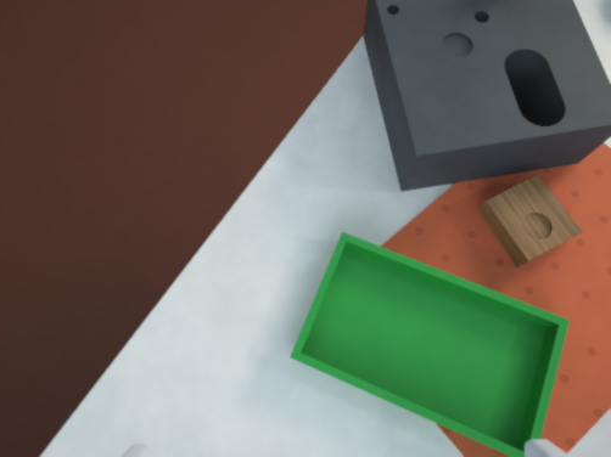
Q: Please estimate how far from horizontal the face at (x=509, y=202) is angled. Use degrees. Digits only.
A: 0
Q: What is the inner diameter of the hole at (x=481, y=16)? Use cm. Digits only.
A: 1.3
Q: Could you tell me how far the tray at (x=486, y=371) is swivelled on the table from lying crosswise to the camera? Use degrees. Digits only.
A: 23
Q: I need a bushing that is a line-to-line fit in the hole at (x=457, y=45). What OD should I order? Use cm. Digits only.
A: 2.6
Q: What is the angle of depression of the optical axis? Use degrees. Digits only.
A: 72
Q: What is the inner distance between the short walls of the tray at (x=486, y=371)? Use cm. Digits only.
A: 18.0
